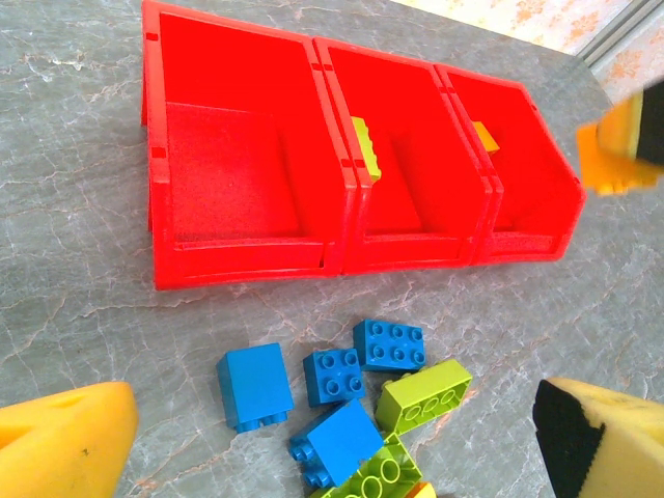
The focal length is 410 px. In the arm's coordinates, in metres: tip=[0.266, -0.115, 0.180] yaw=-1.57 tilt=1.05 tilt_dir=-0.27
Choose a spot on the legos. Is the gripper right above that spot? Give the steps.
Legos: pixel (389, 343)
Going straight down, the gripper lands at: (205, 454)
Gap right in the image ≈ 0.112 m
Gap up in the image ≈ 0.072 m
Image right, in the arm's axes = (cos(yaw), sin(yaw)) = (cos(-1.57), sin(-1.57)) = (0.001, -1.000)
Image up, in the arm's axes = (-sin(yaw), cos(yaw)) = (1.000, 0.001)
Move = gap right × image right + gap up × image up = 0.112 × (0.001, -1.000) + 0.072 × (1.000, 0.001) = (0.072, -0.112) m
Goal = tip + move = (0.266, -0.115) + (0.072, -0.112) = (0.338, -0.227) m
Distance to move = √(0.072² + (-0.112)²) = 0.133 m
Lined up (within 0.02 m)? 0.133 ≥ 0.02, so no
